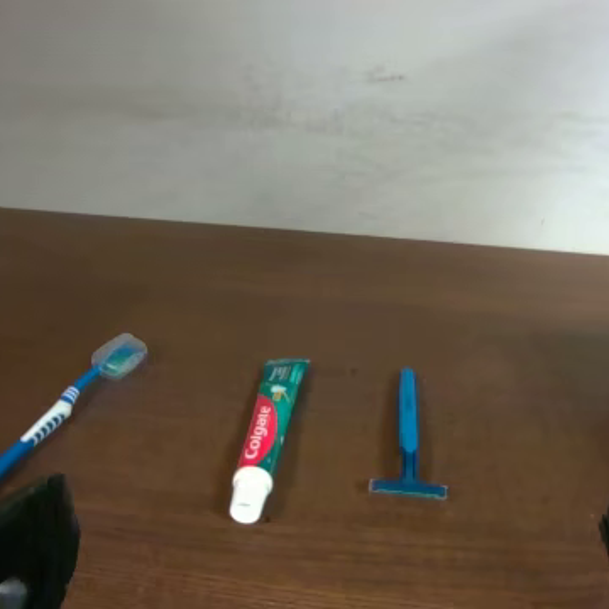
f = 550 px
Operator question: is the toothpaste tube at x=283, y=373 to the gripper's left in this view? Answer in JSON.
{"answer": true}

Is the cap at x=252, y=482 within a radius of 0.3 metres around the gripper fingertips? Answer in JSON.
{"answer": true}

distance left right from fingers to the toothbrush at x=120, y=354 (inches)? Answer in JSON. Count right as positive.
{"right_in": -6.3}

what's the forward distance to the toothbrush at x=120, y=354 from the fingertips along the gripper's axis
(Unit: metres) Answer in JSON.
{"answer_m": 0.265}

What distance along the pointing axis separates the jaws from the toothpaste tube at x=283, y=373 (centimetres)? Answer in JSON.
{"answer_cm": 24.8}

